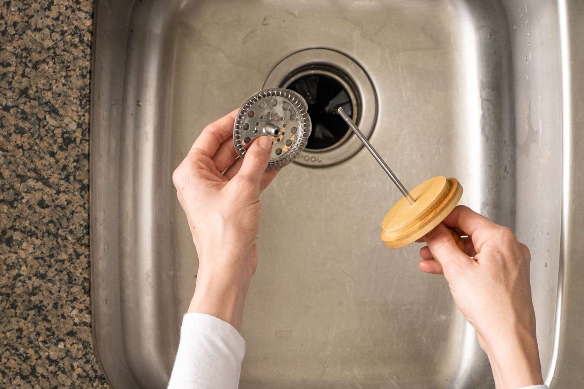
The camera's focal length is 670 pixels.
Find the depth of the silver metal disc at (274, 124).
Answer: 607 millimetres
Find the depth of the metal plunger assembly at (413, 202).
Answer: 576 millimetres
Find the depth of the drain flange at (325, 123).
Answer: 701 millimetres
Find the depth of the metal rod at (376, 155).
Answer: 604 millimetres
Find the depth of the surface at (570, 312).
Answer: 618 millimetres
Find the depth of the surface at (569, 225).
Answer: 619 millimetres
